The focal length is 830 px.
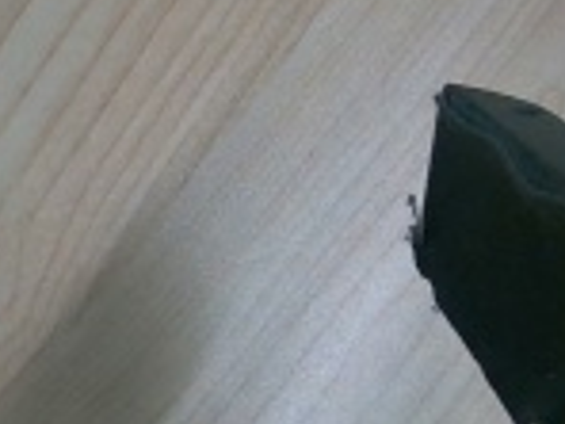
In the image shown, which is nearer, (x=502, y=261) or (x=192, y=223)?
(x=502, y=261)

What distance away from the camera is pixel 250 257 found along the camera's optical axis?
0.497 ft

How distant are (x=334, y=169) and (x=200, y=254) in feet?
0.10

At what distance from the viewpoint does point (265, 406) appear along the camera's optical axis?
0.481 feet

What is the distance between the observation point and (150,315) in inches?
5.64

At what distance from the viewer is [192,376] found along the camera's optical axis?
5.65 inches

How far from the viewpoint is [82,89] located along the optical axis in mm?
148

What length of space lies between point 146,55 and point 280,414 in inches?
2.73

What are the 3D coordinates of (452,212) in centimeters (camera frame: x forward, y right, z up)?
(10.8, 2.0, 0.0)

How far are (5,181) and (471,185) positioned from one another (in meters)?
0.08

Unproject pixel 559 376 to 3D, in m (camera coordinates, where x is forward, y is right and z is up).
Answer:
(0.088, 0.027, -0.016)

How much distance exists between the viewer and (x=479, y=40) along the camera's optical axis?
7.07 inches

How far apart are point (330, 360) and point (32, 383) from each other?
0.05 meters

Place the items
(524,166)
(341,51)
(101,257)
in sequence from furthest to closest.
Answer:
1. (341,51)
2. (101,257)
3. (524,166)

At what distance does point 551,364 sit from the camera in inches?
3.50

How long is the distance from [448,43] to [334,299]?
60 millimetres

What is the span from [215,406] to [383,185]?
5.3cm

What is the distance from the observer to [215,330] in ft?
0.48

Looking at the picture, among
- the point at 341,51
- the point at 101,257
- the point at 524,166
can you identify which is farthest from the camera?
the point at 341,51

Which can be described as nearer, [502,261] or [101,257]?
[502,261]

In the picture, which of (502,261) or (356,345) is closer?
(502,261)

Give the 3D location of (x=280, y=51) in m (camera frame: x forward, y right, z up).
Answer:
(0.163, -0.001, 0.032)

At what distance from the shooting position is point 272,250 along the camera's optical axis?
6.04 inches
